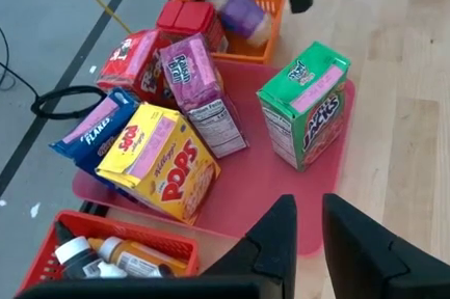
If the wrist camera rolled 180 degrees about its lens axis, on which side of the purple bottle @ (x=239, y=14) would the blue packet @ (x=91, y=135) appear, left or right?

Right

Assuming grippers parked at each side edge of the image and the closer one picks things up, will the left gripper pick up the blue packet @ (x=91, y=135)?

Yes

